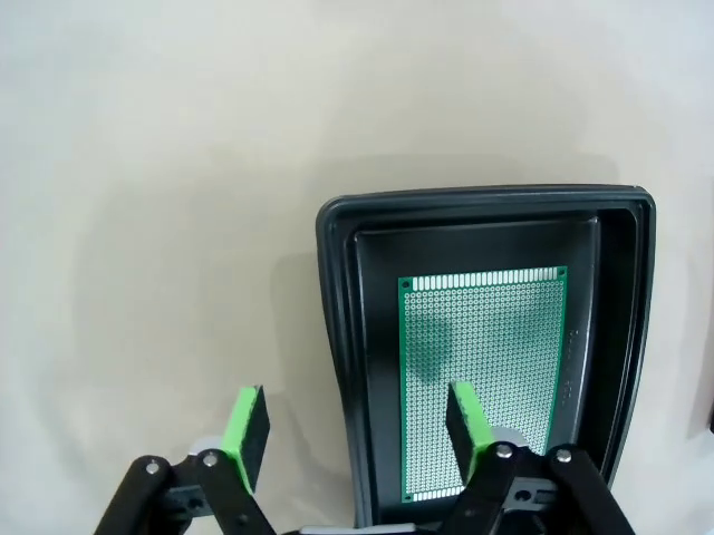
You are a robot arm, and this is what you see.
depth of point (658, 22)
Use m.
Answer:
0.154 metres.
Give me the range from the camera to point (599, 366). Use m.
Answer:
0.171 metres.
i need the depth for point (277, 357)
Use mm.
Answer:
168 millimetres.
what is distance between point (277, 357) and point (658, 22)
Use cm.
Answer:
28.2 centimetres.
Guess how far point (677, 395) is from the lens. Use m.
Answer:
0.200 metres.
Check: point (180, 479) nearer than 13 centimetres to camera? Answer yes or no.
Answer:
Yes.
